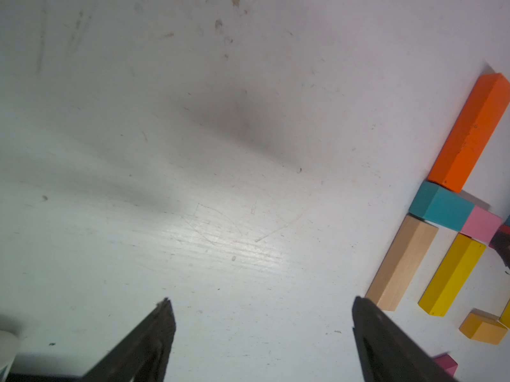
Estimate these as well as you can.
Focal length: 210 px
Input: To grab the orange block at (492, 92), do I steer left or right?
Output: right
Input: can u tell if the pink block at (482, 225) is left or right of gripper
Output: right
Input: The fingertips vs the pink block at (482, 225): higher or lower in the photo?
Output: lower
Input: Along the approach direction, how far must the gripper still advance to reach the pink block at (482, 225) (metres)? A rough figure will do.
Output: 0.11 metres
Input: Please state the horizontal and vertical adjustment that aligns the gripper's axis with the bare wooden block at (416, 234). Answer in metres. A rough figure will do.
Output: 0.13 metres to the right / 0.03 metres down
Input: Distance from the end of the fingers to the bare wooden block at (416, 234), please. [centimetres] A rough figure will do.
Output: 16 centimetres
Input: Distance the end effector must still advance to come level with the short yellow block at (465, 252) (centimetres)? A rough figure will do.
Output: 11 centimetres
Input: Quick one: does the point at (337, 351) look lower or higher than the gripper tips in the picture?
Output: lower
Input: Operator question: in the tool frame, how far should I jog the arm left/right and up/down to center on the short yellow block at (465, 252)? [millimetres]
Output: 205 millimetres to the right / 68 millimetres down
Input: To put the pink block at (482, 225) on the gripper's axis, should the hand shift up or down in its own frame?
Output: down
